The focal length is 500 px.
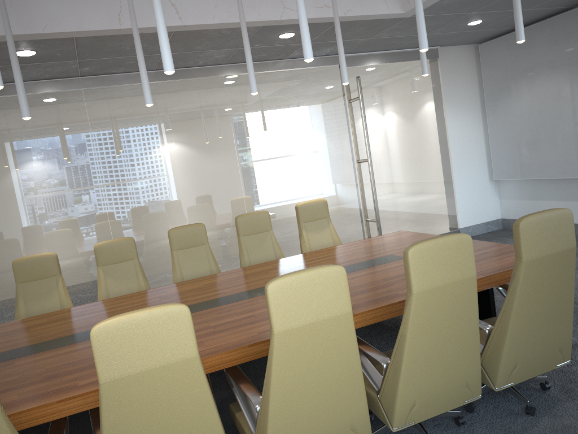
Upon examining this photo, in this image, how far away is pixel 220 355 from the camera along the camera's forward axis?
2.97 meters

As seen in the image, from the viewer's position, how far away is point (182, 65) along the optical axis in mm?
7130

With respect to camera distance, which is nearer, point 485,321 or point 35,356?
point 35,356

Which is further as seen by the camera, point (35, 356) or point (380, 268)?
point (380, 268)

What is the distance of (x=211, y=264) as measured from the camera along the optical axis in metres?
5.74

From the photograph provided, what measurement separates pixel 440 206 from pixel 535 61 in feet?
9.22

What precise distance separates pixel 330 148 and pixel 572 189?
13.0 feet

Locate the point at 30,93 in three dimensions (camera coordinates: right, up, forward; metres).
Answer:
(-3.42, 1.63, 6.61)

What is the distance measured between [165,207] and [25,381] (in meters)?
4.47

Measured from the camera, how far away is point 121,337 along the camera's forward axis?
216 centimetres

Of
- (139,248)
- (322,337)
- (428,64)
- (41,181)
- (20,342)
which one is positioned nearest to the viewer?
(322,337)

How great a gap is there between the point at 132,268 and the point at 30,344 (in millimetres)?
1763

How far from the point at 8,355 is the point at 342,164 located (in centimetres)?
586

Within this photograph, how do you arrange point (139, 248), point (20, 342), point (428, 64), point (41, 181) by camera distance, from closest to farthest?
point (20, 342) → point (41, 181) → point (139, 248) → point (428, 64)

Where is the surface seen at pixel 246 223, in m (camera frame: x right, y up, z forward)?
(-0.51, -0.08, 5.94)

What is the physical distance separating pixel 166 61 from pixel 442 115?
271 inches

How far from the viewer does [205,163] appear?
7.51 m

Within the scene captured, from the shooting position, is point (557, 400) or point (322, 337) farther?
point (557, 400)

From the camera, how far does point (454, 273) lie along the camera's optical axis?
9.14ft

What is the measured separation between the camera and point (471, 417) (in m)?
3.47

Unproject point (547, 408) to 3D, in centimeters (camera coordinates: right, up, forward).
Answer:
(178, -132, 345)

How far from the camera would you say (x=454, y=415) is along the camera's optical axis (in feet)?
11.1

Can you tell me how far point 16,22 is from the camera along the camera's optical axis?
4642 millimetres
